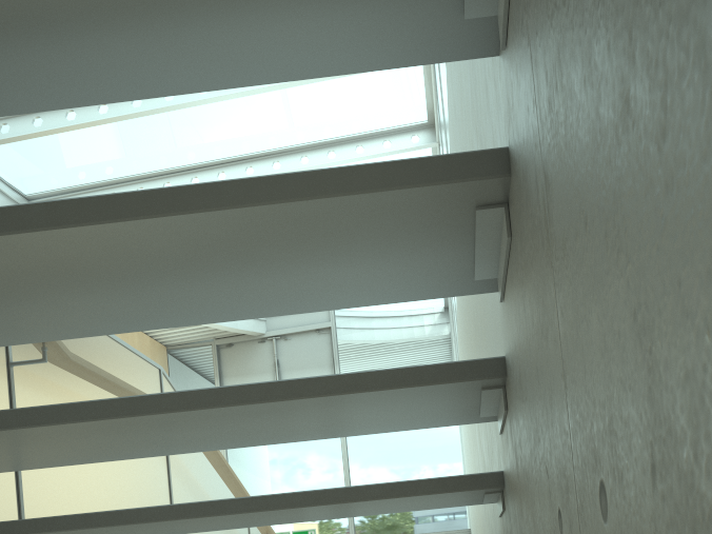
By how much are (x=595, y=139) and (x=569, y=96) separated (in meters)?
0.11

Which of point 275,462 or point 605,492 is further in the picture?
point 275,462

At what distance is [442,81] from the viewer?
612cm

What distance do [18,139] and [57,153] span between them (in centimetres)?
87

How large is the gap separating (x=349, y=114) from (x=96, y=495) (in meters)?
6.86

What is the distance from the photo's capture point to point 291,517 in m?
2.33

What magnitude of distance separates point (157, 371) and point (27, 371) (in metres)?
1.38

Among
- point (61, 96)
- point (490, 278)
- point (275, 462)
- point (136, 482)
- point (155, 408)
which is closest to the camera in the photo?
point (61, 96)

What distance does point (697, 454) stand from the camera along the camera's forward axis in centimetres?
38

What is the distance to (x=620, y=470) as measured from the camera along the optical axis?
0.56 m

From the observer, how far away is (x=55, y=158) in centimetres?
987

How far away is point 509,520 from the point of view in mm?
1961

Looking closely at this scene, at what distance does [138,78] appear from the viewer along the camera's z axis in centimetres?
127

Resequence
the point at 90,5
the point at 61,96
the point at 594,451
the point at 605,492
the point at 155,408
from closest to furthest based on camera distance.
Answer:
1. the point at 605,492
2. the point at 594,451
3. the point at 90,5
4. the point at 61,96
5. the point at 155,408

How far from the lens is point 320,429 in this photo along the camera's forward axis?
6.52 ft

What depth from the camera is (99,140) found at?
966 cm

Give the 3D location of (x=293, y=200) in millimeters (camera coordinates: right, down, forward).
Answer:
(-80, -80, 1258)

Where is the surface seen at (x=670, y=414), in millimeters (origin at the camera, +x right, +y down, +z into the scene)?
(151, 67, 423)

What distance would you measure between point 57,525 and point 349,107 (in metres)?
7.95

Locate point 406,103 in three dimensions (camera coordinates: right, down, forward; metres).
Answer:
(0.52, -1.56, 9.85)

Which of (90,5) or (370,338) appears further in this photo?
(370,338)

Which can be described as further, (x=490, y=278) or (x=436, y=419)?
(x=436, y=419)

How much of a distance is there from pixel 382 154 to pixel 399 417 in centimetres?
850
